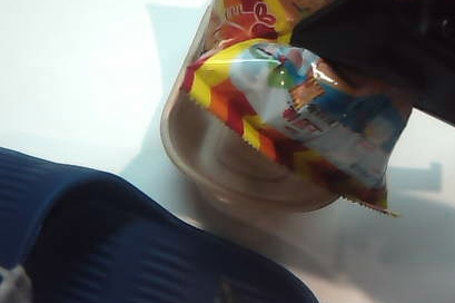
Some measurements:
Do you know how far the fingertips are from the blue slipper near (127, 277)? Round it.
8 in.
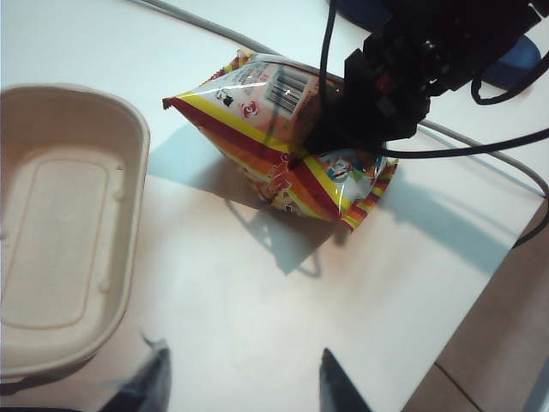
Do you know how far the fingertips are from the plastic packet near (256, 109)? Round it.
8 in.
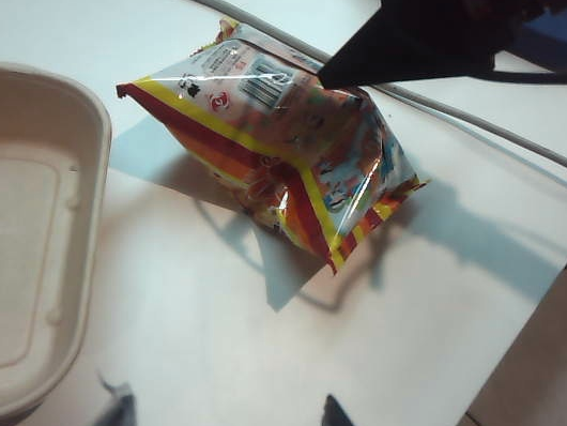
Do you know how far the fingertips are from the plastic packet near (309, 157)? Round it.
8 in.
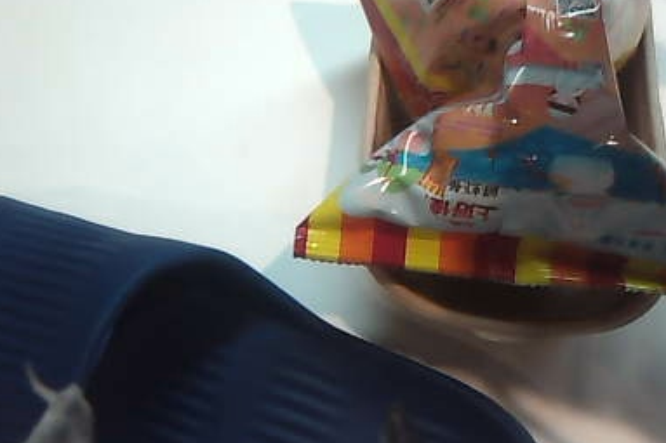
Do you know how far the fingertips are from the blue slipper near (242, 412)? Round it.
8 in.
